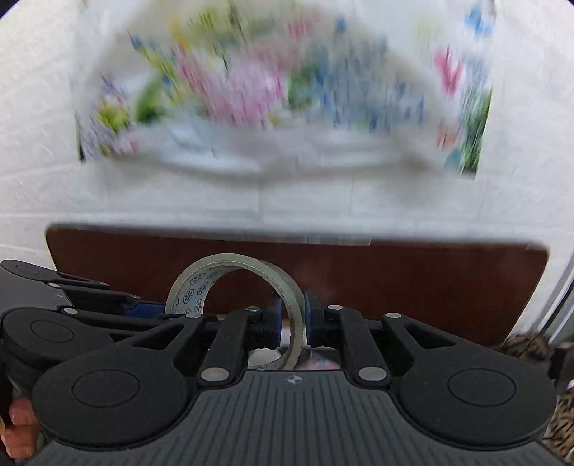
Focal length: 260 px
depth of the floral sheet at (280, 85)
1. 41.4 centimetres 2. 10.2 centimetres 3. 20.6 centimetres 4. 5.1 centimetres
3
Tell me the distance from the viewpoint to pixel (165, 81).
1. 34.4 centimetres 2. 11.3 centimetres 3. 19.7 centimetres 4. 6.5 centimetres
3
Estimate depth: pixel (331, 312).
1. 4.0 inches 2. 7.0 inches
1
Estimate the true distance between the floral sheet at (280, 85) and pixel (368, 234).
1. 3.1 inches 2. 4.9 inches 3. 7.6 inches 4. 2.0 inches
3
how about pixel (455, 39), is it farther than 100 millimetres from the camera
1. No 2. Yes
2
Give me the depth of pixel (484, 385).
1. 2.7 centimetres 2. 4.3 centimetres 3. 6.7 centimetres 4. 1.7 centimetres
2
